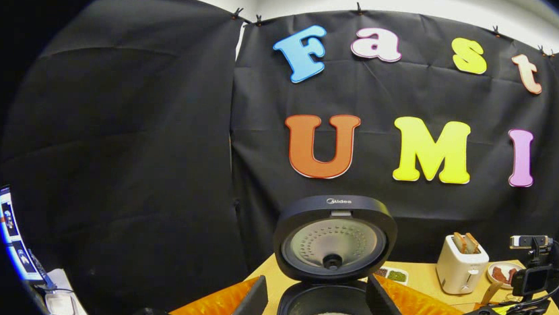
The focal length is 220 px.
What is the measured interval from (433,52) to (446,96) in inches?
9.56

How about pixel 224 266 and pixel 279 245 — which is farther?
pixel 224 266

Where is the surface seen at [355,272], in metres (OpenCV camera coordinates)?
(0.144, 0.261, 0.356)

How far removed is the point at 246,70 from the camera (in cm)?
98.8

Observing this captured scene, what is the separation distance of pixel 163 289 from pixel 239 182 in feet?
2.207

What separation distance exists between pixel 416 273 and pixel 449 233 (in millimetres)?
282

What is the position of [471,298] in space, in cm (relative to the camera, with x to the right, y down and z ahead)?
(53.0, 45.0, 29.4)

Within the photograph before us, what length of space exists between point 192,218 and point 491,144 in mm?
1312

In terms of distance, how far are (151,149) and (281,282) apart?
0.689 m

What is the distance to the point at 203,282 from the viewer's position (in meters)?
0.807

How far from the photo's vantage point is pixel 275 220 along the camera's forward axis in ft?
3.158

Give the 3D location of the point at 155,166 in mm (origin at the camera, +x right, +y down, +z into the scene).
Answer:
(-473, 21, 722)

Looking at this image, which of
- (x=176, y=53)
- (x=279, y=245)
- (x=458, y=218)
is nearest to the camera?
(x=279, y=245)

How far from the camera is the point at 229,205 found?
3.224ft

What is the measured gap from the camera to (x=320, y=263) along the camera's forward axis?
1.223 feet

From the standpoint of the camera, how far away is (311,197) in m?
0.314

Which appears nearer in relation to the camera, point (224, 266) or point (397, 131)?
point (397, 131)

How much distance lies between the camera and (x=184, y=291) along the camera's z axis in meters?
0.722

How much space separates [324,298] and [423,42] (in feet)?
3.678

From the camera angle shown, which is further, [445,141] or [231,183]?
[231,183]

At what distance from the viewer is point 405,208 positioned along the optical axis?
721 mm

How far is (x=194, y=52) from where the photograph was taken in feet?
2.630

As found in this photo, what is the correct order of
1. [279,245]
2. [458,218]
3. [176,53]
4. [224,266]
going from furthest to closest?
[224,266] > [176,53] > [458,218] > [279,245]
